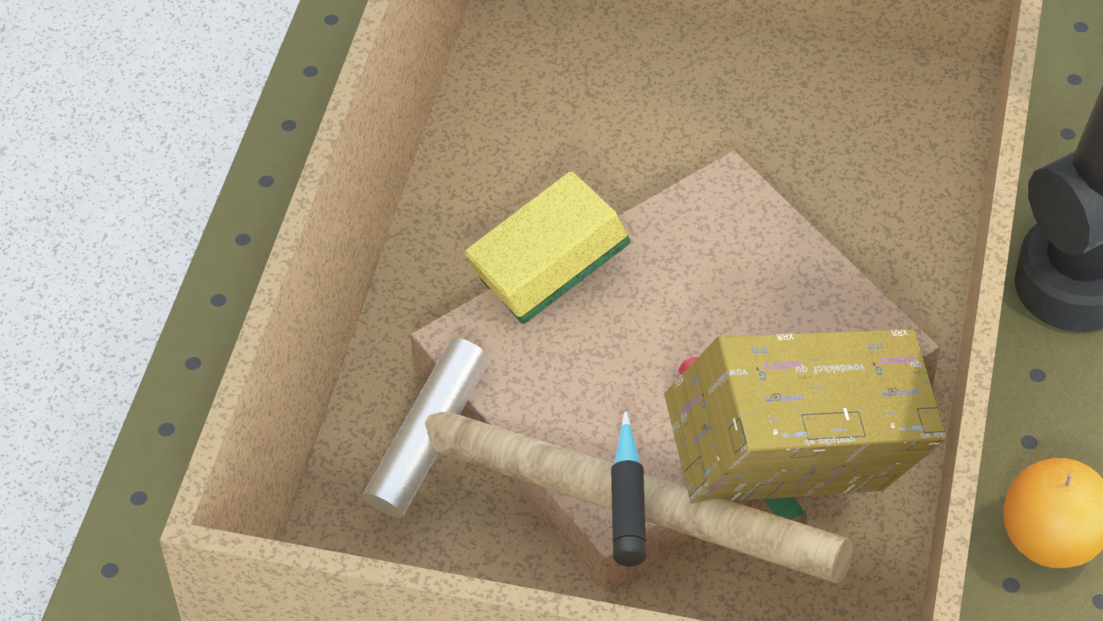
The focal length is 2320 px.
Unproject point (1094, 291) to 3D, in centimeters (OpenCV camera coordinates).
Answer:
(33.7, -1.2, 143.9)

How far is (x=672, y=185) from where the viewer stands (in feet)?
4.88

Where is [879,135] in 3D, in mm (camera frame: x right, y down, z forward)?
(221, -118, 1565)

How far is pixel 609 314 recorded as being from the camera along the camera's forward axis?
142.5cm

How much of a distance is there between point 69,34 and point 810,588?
151.2 cm

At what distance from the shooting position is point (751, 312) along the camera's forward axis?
1424 millimetres

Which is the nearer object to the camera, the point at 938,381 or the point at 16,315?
the point at 938,381

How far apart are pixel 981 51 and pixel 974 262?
20.9 centimetres

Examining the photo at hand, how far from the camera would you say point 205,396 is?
1443 mm

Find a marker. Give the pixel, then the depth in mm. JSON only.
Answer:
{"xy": [628, 501], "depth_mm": 1264}

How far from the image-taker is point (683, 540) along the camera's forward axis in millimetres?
1365

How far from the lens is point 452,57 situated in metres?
1.61

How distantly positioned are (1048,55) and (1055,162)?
0.24 m

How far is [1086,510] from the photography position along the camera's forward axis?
1.32m

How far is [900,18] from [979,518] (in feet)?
1.27

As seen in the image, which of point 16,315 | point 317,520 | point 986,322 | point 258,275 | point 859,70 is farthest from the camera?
point 16,315

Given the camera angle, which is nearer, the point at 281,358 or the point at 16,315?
the point at 281,358

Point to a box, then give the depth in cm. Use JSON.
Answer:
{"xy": [803, 414], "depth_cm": 123.2}

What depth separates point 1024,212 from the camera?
152.5cm
